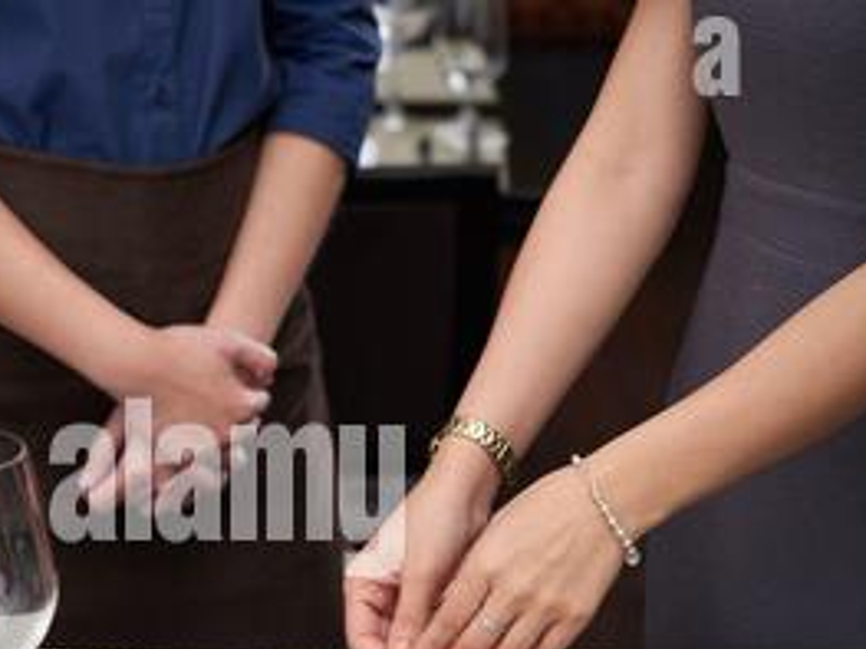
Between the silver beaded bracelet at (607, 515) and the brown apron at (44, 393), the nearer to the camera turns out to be the silver beaded bracelet.
